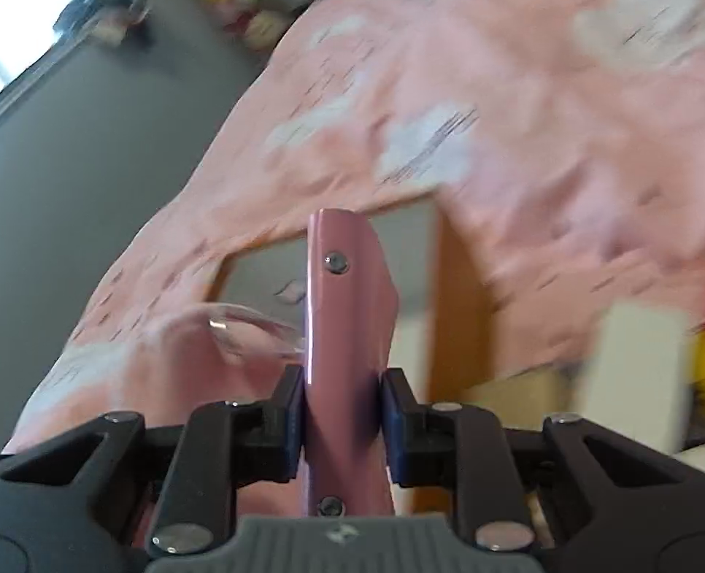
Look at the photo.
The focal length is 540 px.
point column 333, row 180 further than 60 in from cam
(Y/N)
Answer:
N.
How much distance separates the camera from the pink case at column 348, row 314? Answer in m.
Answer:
Its depth is about 0.126 m.
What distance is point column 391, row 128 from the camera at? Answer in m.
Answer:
Point column 391, row 128 sits about 0.643 m away.
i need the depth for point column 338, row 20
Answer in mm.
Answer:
Approximately 1105 mm.
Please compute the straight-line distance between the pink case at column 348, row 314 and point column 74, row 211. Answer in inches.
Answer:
My estimate is 65.5 in.
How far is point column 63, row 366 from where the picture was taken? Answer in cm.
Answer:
Roughly 60.9 cm.
